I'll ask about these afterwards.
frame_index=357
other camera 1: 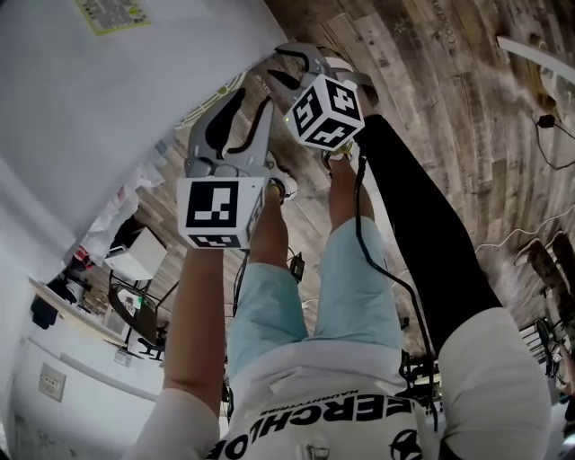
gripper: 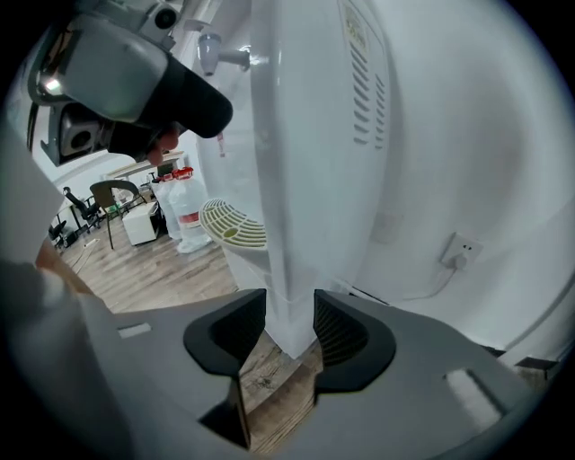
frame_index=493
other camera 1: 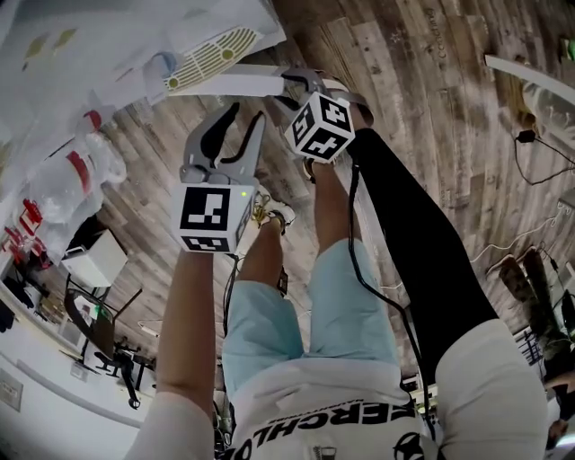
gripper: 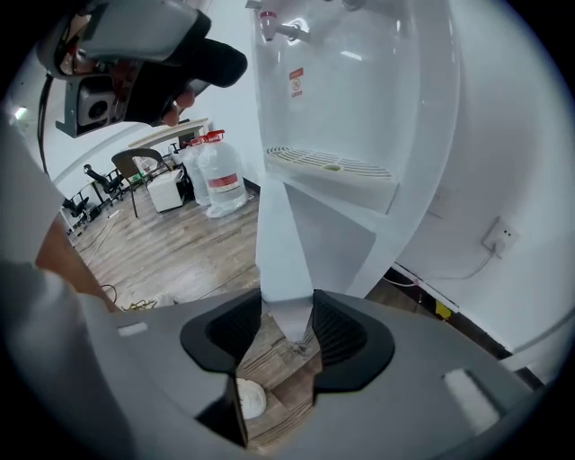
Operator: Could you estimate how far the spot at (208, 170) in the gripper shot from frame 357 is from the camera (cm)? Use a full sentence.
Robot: The depth of the spot at (208, 170) in the gripper shot from frame 357 is 24.3 cm.
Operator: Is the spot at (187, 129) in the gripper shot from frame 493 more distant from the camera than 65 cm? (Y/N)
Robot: Y
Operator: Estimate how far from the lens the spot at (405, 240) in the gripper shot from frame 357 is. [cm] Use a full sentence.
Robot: The z-distance from the camera to the spot at (405, 240) in the gripper shot from frame 357 is 27.0 cm.
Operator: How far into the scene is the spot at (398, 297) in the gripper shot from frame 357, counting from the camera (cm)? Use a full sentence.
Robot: From the lens, the spot at (398, 297) in the gripper shot from frame 357 is about 32.7 cm away.
